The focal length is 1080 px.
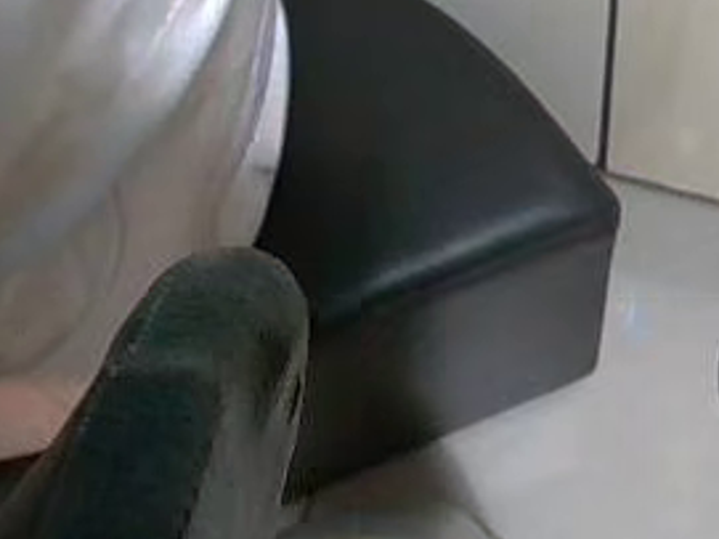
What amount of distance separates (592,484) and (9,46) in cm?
57.5

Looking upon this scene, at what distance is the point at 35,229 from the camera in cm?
35.4

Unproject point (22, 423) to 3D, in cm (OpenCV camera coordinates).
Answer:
(-14.0, 6.5, 46.1)

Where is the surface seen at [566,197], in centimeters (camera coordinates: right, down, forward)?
(10.6, -3.6, 53.8)

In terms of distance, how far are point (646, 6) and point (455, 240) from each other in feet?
0.577

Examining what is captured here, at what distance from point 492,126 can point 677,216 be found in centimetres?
30.9

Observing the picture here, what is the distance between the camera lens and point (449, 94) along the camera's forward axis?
1.848 ft

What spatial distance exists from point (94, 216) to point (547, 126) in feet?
0.894

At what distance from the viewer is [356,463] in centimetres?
77.5

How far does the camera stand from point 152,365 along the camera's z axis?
0.077 metres

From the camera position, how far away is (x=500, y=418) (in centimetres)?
79.1

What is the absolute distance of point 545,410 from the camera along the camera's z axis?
0.785 m

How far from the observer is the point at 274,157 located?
539mm

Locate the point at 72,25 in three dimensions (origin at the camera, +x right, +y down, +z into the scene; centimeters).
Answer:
(-8.0, -6.8, 30.6)

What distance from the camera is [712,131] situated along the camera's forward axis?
665 millimetres

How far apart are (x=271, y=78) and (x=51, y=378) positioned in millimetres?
177

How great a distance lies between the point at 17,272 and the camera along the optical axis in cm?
36.2
